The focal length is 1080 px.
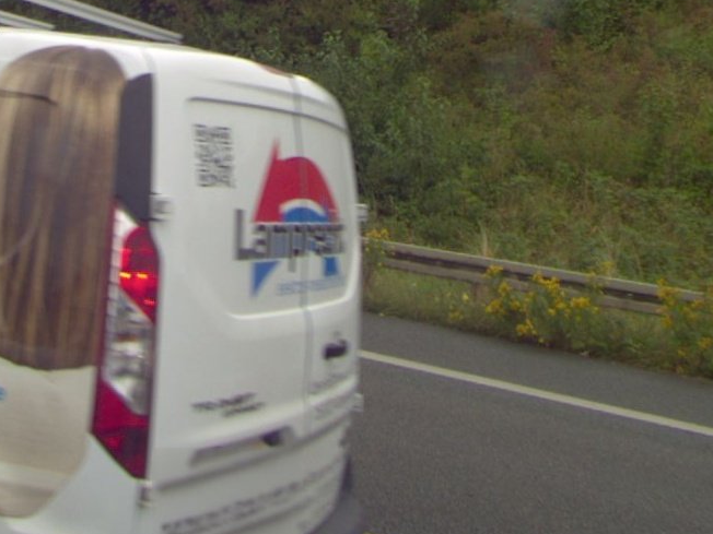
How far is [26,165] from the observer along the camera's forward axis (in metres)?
2.49

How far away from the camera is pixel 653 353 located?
11882mm

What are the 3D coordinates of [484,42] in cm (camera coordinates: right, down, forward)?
(220, -384, 1965)

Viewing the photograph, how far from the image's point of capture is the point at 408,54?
18381mm

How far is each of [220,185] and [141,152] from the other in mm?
208

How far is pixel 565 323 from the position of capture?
11.6 m

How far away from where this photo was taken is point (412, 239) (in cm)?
363

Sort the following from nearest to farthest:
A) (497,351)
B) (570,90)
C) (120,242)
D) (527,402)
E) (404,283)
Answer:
(120,242), (404,283), (527,402), (497,351), (570,90)

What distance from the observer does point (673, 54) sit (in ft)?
67.4

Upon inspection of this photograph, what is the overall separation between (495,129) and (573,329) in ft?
25.1

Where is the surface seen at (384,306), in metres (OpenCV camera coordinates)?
(0.07, 0.11, 3.24)

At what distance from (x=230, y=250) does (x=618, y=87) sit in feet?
58.6

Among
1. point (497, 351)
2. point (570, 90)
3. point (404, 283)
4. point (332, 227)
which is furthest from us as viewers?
point (570, 90)

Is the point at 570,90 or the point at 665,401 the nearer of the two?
the point at 665,401

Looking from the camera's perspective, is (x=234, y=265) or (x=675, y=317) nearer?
(x=234, y=265)

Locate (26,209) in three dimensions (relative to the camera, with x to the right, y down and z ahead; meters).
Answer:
(-0.78, -0.13, 2.48)

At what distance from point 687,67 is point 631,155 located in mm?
3302

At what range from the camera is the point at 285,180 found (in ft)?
8.60

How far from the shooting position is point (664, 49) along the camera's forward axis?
20509 mm

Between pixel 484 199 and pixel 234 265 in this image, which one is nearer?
pixel 234 265

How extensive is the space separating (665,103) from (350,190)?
16.9 m

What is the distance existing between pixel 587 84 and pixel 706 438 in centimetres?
1241

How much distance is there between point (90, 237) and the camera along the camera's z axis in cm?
242
